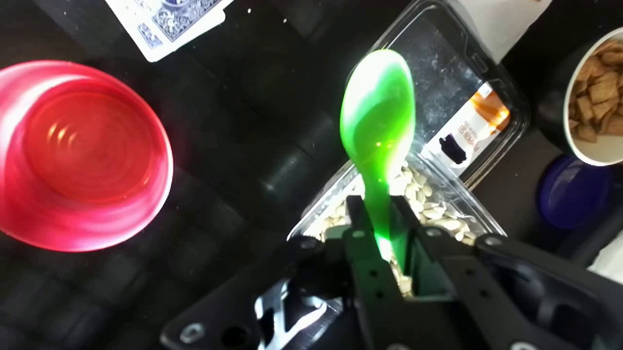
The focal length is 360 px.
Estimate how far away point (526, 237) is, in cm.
40.4
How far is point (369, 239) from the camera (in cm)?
12.4
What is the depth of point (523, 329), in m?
0.074
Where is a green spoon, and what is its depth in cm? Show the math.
Position in the image: (377, 118)
Edge pixels: (345, 149), (405, 157)
Size in pixels = √((405 − 345)² + (157 − 149)²) = 61 px
True size ≈ 2.8 cm
Depth = focal length × true size ÷ size in pixels = 360 × 2.8 ÷ 61 = 16.5 cm
